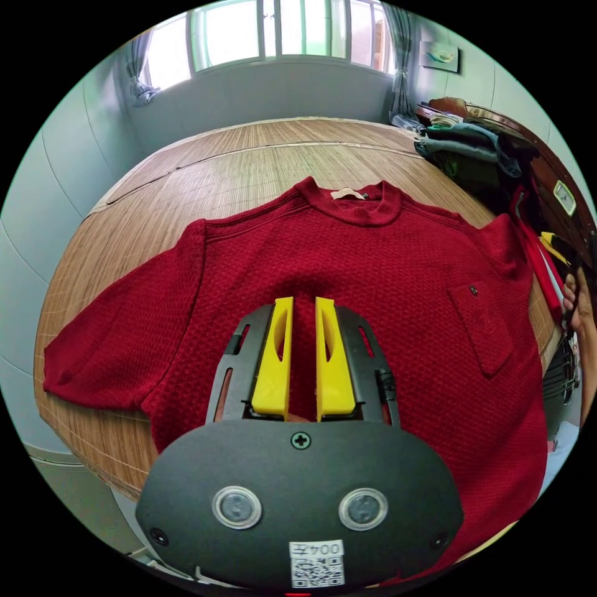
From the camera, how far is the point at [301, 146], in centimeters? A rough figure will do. 40
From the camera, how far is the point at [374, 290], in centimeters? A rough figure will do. 18
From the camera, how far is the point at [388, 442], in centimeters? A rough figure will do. 4
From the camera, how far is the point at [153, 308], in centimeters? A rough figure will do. 17
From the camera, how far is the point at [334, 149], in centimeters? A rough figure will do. 39
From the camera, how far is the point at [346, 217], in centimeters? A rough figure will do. 23
